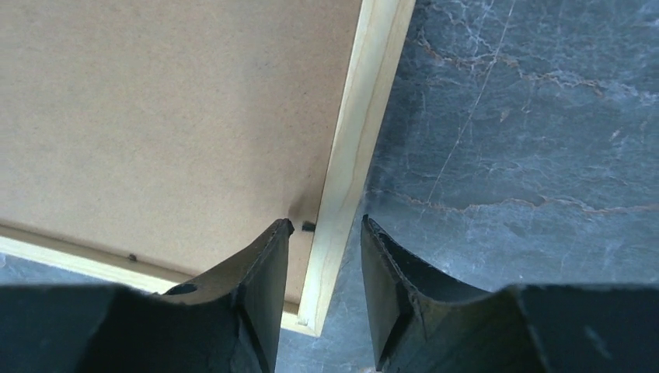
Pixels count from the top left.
<question>The thin white scratch at pixel (493, 62), relative to the gripper: left side or right side?</question>
<answer>Right.</answer>
<question>Tell me the along-axis distance from the gripper's tips to the thin white scratch at pixel (493, 62).</question>
<answer>Approx. 1in.</answer>
